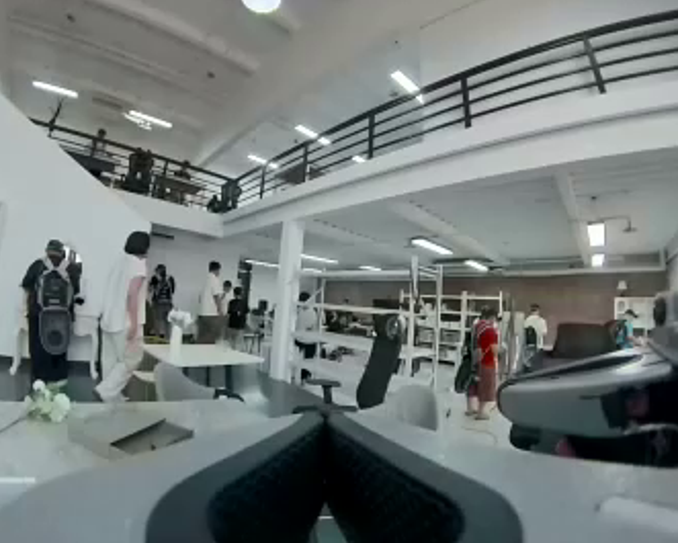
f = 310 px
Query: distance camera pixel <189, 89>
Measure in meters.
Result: 6.636
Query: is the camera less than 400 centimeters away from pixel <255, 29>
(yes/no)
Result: No.
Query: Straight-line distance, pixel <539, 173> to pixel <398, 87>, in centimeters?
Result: 472.8
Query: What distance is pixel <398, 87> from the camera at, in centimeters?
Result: 592.2
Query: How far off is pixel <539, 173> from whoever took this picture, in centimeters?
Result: 234.6
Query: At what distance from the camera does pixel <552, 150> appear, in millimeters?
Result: 2183
